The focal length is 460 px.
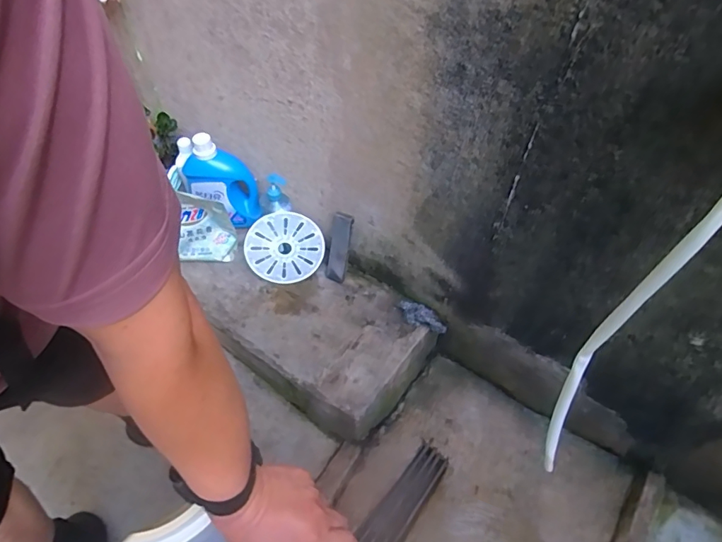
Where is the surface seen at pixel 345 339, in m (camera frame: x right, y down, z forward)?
(-0.039, 0.172, 1.140)

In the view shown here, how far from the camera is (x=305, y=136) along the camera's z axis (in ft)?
3.525

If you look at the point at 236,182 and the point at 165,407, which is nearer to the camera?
the point at 165,407

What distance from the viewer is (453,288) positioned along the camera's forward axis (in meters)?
1.107

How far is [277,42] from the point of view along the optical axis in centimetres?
92.5

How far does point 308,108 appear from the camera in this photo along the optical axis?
1.004m

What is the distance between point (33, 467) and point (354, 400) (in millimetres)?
787

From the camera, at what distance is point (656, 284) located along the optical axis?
0.568 m

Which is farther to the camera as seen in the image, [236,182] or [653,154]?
[236,182]

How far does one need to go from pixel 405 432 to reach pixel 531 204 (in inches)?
26.08

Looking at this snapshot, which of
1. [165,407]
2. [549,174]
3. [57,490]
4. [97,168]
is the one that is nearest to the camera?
[97,168]

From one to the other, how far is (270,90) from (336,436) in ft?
2.778

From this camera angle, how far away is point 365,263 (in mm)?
1233

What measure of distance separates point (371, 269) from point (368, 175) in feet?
0.964

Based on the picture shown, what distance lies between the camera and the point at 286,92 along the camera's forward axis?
3.310ft

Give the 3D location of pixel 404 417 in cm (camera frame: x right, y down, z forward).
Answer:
(11.4, 38.3, 119.5)

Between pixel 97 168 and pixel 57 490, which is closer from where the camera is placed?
pixel 97 168

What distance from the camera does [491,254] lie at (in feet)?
3.176

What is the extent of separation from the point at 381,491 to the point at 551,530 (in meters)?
0.386

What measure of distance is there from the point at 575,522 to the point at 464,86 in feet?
3.153

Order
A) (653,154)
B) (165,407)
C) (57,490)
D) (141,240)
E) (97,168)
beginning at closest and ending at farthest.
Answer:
(97,168)
(141,240)
(165,407)
(653,154)
(57,490)

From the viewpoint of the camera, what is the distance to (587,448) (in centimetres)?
114.6

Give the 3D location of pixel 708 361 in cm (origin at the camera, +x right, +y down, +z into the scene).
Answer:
(61.2, 16.0, 82.3)
